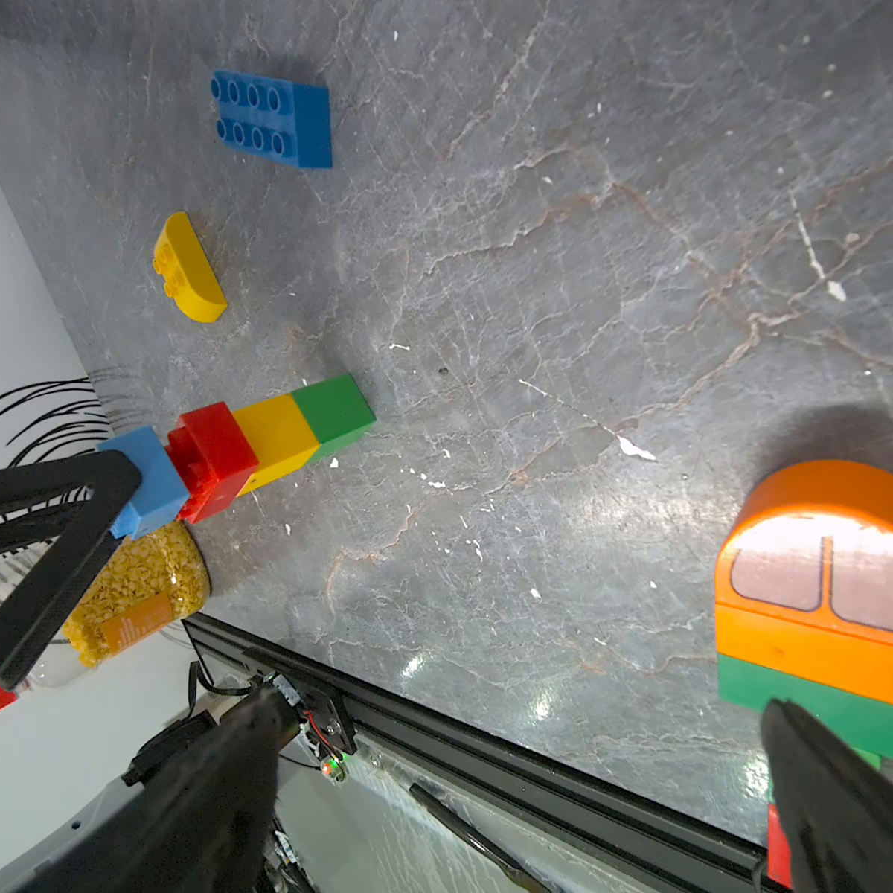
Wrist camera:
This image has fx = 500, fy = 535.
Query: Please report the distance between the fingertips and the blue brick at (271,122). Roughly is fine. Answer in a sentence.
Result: Right now, the blue brick at (271,122) is 0.26 metres from the gripper tips.
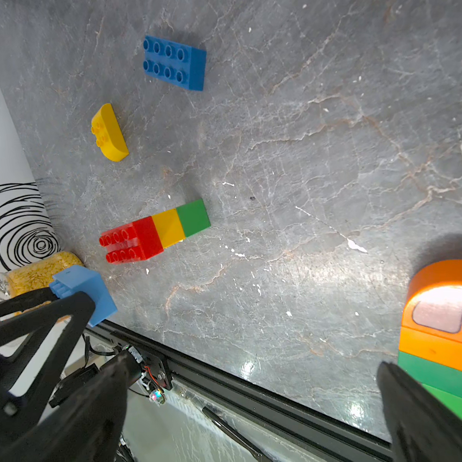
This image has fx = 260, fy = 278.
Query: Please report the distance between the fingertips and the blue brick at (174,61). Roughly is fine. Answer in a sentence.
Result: Right now, the blue brick at (174,61) is 0.25 metres from the gripper tips.
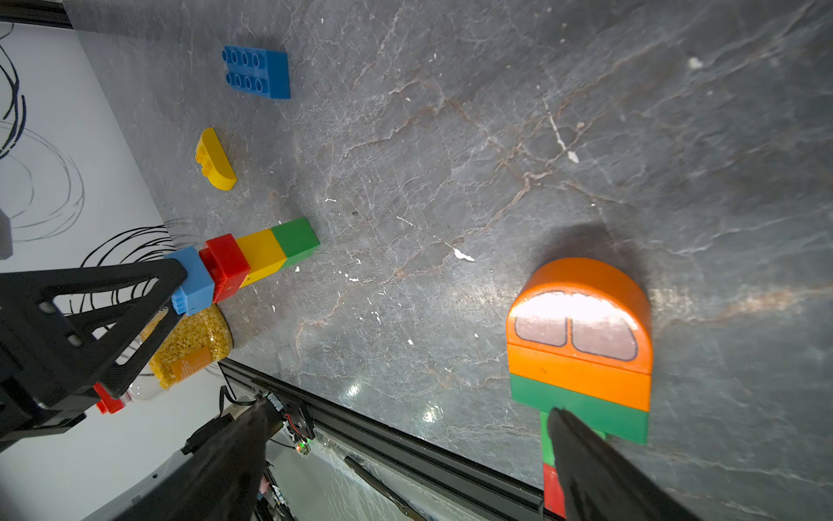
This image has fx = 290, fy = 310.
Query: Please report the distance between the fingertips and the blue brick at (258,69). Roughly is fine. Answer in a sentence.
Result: Right now, the blue brick at (258,69) is 0.27 metres from the gripper tips.
